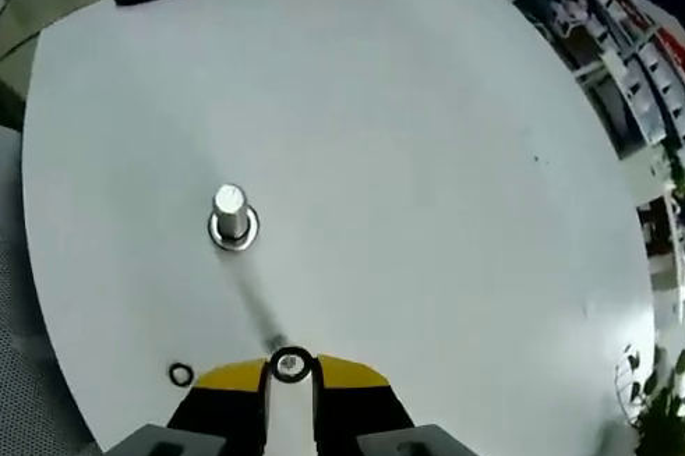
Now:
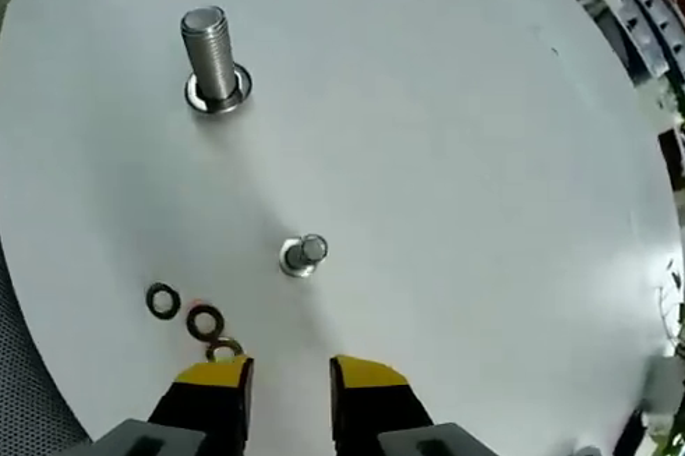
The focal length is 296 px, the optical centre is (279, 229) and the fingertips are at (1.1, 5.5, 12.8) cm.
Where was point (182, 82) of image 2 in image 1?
[204, 215]
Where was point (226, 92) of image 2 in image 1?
[240, 233]
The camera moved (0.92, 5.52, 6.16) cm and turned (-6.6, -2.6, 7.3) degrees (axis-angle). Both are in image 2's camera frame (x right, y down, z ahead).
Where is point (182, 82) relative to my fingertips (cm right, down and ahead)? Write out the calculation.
Match in image 1: (204, 215)
Lens distortion: too large to triangulate
Depth by eye ≈ 16.2 cm
Right of the camera ≈ -6.1 cm
Down from the camera ≈ -9.2 cm
From the fingertips = (right, down, depth) - fingertips = (-6.1, -9.2, 16.2) - (1.1, 5.5, 12.8) = (-7.2, -14.7, 3.4) cm
Between the fingers? no
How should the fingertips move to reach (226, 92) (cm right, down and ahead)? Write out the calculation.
Match in image 1: (240, 233)
Lens distortion: too large to triangulate
Depth by eye ≈ 14.0 cm
Right of the camera ≈ -2.7 cm
Down from the camera ≈ -7.1 cm
From the fingertips = (right, down, depth) - fingertips = (-2.7, -7.1, 14.0) - (1.1, 5.5, 12.8) = (-3.8, -12.6, 1.2) cm
Between the fingers? no
